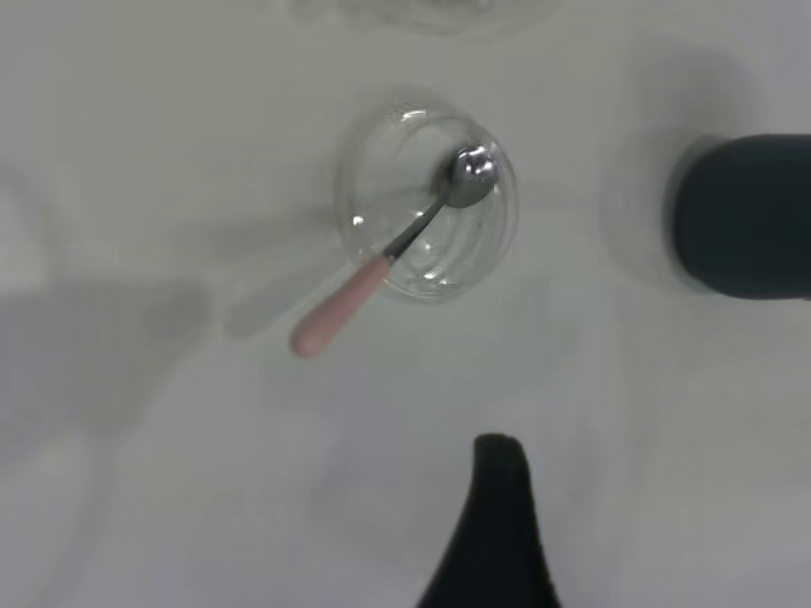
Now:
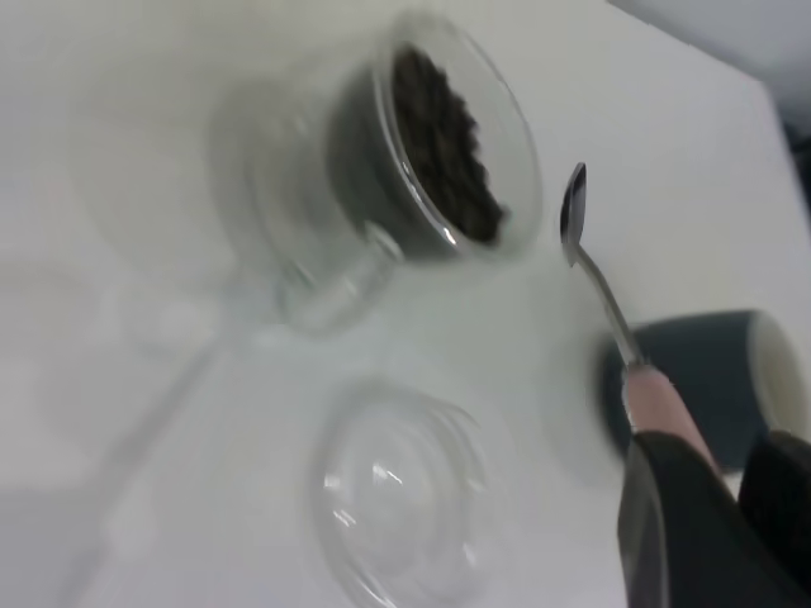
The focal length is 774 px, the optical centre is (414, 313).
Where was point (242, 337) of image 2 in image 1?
[318, 21]
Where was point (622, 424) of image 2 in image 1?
[688, 230]
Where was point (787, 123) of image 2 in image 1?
out of view
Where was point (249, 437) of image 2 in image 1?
[303, 107]
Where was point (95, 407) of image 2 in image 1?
[178, 33]
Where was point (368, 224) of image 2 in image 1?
out of view
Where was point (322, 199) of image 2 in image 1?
out of view
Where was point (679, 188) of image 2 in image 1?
out of view
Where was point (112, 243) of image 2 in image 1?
out of view
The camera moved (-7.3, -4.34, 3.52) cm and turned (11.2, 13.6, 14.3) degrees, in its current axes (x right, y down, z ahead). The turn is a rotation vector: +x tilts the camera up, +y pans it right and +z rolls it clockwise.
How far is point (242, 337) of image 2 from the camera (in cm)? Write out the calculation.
Same point in image 1: (318, 21)
Lens distortion: small
Without the rotation = (318, 21) rotated by (-11.2, -13.6, -14.3) degrees = (80, 225)
Parallax in x = 80 − 242 = -162 px
Pixels from centre = 80 − 414 = -334 px
Depth = (focal length × move right − pixels from centre × move ahead) ÷ parallax = (774 × (-7.3) − (-334) × 3.52) ÷ (-162) = (-5650.2 − (-1175.68)) ÷ (-162) = -4474.52 ÷ (-162) = 27.6 cm
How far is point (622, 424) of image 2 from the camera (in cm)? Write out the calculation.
Same point in image 1: (688, 230)
Lens distortion: small
Without the rotation = (688, 230) rotated by (-11.2, -13.6, -14.3) degrees = (485, 342)
Parallax in x = 485 − 622 = -137 px
Pixels from centre = 485 − 414 = 71 px
Depth = (focal length × move right − pixels from centre × move ahead) ÷ parallax = (774 × (-7.3) − 71 × 3.52) ÷ (-137) = (-5650.2 − 249.92) ÷ (-137) = -5900.12 ÷ (-137) = 43.1 cm
